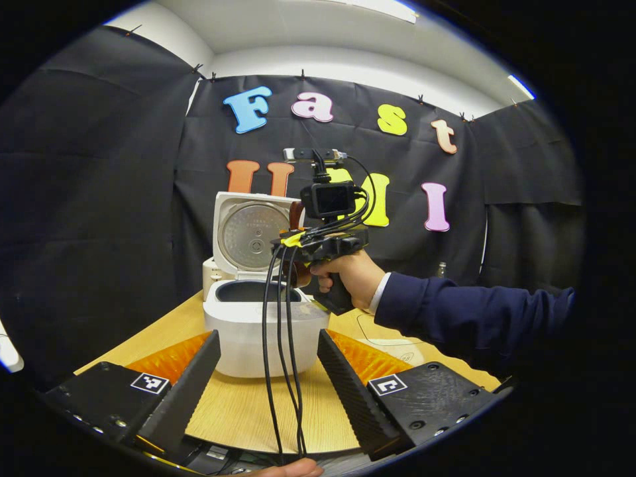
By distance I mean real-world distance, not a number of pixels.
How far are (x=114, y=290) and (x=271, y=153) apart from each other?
38.40 inches

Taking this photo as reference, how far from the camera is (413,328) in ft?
0.772

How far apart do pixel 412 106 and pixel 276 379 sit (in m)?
1.596

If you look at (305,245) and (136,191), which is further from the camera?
(136,191)

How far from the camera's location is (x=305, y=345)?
0.305 m

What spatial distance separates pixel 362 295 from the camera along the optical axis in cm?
26.7

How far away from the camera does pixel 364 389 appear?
7.1 centimetres

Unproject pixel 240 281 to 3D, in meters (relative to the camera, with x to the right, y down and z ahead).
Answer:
(-0.191, 0.122, 0.489)

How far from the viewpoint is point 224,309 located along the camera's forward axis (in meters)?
0.268

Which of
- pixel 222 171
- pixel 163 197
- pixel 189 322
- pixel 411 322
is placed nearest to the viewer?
pixel 411 322

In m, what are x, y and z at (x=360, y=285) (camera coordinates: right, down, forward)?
(0.057, 0.069, 0.266)

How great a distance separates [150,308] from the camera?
2.157ft

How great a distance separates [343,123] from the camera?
96.4 cm

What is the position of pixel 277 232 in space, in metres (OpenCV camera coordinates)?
(-0.100, -0.016, 0.523)

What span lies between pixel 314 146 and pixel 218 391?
1093 millimetres

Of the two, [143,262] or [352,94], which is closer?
[143,262]

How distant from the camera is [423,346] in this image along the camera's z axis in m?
0.483

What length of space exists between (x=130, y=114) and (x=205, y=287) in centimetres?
87.0

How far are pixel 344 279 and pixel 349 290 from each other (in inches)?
0.76

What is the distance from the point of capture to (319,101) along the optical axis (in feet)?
3.057

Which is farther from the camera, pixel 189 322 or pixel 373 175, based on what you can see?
pixel 373 175

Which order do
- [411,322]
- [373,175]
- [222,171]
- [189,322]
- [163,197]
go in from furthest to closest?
[373,175], [222,171], [163,197], [189,322], [411,322]

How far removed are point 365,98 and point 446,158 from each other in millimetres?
615
